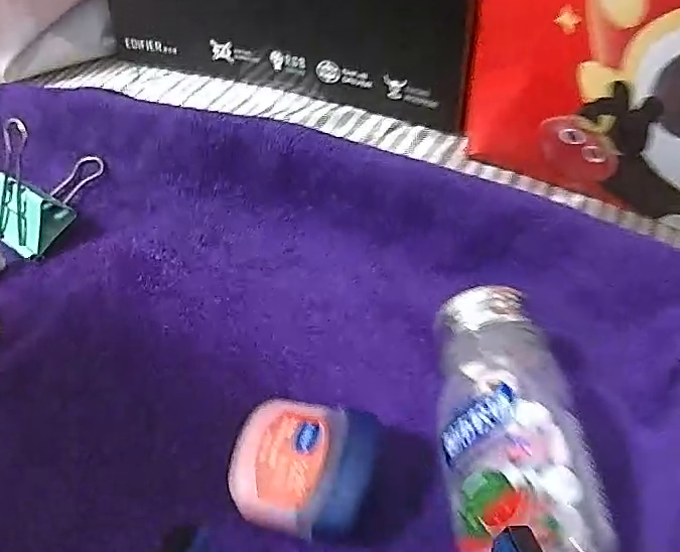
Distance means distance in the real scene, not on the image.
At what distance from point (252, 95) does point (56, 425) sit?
0.198m

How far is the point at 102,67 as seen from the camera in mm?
351

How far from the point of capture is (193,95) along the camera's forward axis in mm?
316

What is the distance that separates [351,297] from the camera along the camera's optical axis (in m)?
0.207

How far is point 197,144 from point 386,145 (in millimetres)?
87

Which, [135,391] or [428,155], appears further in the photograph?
[428,155]

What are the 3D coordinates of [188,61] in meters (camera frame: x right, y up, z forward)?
(-0.083, 0.121, 0.324)

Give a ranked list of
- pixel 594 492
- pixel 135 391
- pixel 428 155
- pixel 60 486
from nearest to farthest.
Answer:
pixel 594 492
pixel 60 486
pixel 135 391
pixel 428 155

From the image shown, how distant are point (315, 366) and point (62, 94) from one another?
7.05 inches

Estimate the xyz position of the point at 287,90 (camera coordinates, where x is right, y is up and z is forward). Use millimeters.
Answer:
(-27, 96, 308)

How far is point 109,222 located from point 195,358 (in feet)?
0.271

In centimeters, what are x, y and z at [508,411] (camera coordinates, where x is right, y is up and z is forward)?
(4.0, -3.1, 13.9)

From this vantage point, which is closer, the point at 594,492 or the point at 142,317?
the point at 594,492

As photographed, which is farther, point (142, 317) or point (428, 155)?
point (428, 155)

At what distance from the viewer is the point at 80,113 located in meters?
0.252

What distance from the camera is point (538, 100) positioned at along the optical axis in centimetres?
22.6

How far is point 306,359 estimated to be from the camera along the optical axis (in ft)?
0.625

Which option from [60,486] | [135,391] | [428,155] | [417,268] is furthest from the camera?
[428,155]

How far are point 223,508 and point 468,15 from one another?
8.12 inches

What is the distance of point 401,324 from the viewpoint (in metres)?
0.198

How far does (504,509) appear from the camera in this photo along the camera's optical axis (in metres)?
0.128

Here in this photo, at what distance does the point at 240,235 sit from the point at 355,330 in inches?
2.43

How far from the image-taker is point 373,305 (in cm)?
20.4
